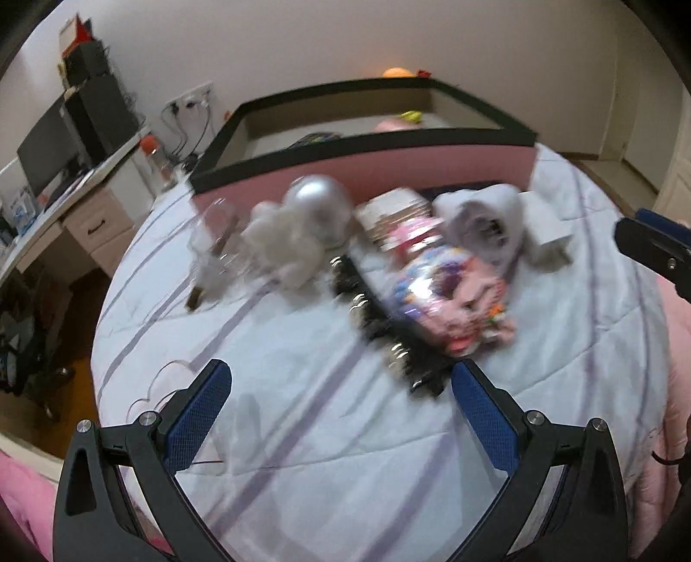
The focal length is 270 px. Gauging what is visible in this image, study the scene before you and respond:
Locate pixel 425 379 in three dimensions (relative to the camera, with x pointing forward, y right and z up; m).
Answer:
(0.103, 0.036, -0.040)

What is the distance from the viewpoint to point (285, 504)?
0.267 ft

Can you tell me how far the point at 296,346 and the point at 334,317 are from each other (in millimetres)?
24

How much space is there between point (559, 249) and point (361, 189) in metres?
0.146

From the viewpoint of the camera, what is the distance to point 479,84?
1067mm

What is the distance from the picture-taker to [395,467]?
0.088 m

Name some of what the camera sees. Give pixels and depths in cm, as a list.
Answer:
- pink patterned packet (449, 295): 11.4 cm

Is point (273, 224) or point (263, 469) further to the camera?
point (273, 224)

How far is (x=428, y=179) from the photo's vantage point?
0.573ft

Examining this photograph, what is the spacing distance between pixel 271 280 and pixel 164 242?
131mm

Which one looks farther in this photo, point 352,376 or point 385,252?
point 385,252

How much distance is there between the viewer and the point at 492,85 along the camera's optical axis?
3.510 feet

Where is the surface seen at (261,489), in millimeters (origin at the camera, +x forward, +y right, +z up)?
(86, -33, -88)

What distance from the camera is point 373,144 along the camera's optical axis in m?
0.152

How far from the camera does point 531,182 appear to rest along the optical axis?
191 millimetres

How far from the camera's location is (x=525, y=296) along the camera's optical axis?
0.412ft

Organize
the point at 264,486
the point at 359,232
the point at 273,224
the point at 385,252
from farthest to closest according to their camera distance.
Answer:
1. the point at 359,232
2. the point at 385,252
3. the point at 273,224
4. the point at 264,486

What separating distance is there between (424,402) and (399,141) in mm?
151
